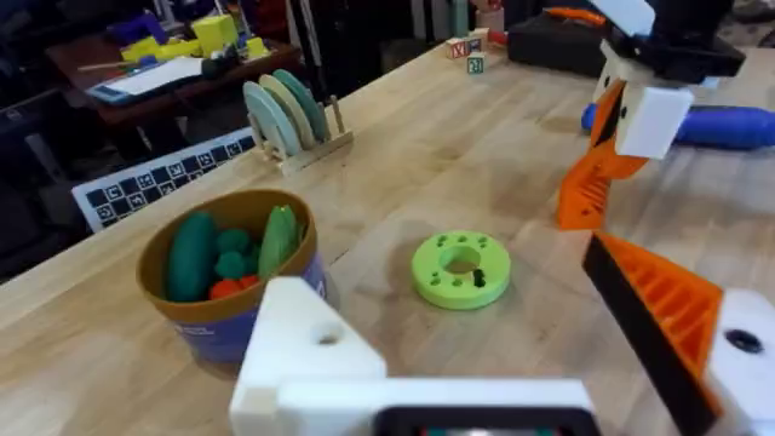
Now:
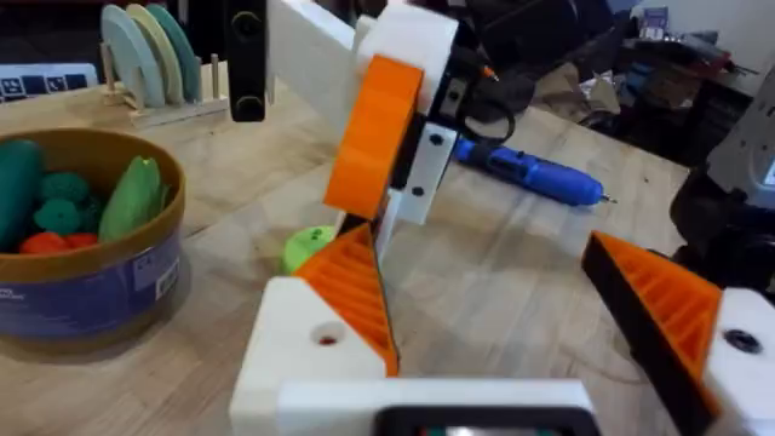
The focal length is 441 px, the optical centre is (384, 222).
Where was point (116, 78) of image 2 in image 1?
[264, 138]
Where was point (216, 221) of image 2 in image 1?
[355, 243]
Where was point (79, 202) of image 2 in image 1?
[243, 251]
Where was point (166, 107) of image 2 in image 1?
[303, 152]
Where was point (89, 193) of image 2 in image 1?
[250, 241]
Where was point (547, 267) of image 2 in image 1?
[717, 231]
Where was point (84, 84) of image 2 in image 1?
[253, 143]
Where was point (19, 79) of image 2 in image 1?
[209, 152]
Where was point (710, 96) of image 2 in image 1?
out of view
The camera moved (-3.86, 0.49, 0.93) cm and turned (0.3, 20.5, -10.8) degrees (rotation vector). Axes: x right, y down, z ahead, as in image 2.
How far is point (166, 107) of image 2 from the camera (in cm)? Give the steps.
Same point in image 1: (303, 152)
Lens distortion: small
Without the rotation = (303, 152) rotated by (-0.3, -20.5, 10.8) degrees = (139, 113)
Disparity in x = 139 - 166 = -27 px
Pixels from centre = 139 - 384 = -245 px
Depth = (focal length * move right - pixels from centre * move ahead) / disparity = (441 * (-3.86) - (-245) * 0.93) / (-27) = (-1702.26 - (-227.85)) / (-27) = -1474.41 / (-27) = 54.6 cm
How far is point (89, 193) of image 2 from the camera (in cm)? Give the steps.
Same point in image 1: (250, 241)
Lens distortion: small
Without the rotation = (250, 241) rotated by (-0.3, -20.5, 10.8) degrees = (46, 200)
Disparity in x = 46 - 89 = -43 px
Pixels from centre = 46 - 384 = -338 px
Depth = (focal length * move right - pixels from centre * move ahead) / disparity = (441 * (-3.86) - (-338) * 0.93) / (-43) = (-1702.26 - (-314.34)) / (-43) = -1387.92 / (-43) = 32.3 cm
